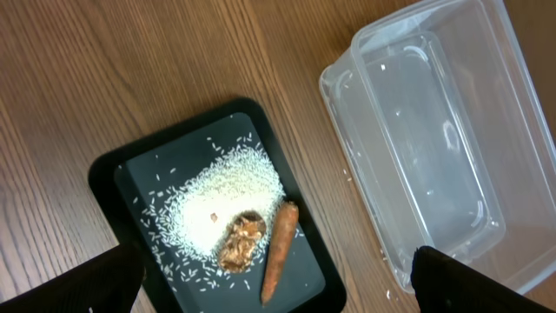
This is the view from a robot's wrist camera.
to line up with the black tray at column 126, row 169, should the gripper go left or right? Left
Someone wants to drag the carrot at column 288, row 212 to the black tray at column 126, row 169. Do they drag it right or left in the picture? Left
